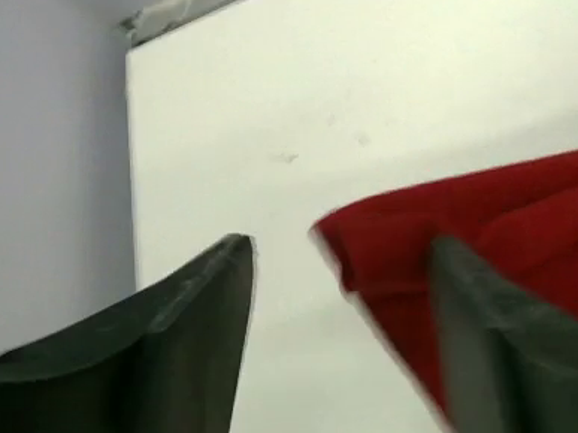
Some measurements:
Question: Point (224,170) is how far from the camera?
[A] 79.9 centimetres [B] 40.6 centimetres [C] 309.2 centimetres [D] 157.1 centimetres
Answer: B

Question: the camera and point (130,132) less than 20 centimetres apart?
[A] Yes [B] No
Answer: B

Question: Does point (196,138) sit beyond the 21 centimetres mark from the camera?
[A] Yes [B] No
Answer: A

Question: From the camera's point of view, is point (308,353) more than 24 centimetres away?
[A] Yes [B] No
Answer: A

